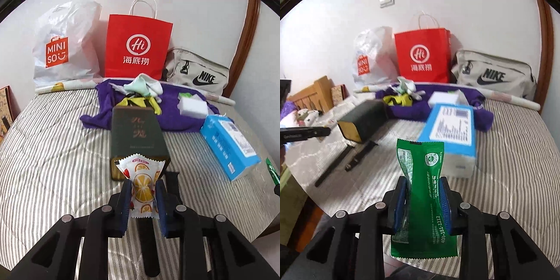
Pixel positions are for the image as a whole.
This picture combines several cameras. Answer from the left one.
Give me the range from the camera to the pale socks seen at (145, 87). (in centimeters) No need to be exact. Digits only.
32

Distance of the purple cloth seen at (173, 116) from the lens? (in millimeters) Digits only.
279

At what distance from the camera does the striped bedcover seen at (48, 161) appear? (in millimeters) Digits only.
198

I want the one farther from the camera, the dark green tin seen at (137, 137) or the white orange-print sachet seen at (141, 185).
dark green tin

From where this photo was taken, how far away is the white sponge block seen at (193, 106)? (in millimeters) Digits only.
331

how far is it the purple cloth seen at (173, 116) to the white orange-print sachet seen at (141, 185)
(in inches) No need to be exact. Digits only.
8

